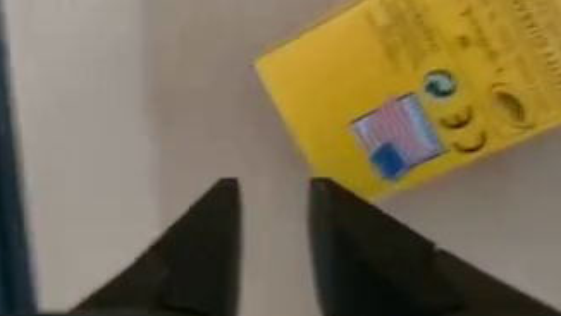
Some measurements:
Q1. What depth does the camera see the spot at 30,165 at?
Options: 7 centimetres | 16 centimetres
A1. 16 centimetres

Q2. For this image, is the spot at 298,273 less than 7 centimetres away from the camera?
Options: No | Yes
A2. No

Q3. Between the spot at 553,232 and the spot at 64,227, which is further from where the shot was taken?
Options: the spot at 64,227 | the spot at 553,232
A3. the spot at 64,227

Q4. Estimate the distance that separates the spot at 64,227 and the spot at 491,215.
Options: 21 centimetres | 11 centimetres | 6 centimetres | 3 centimetres
A4. 11 centimetres

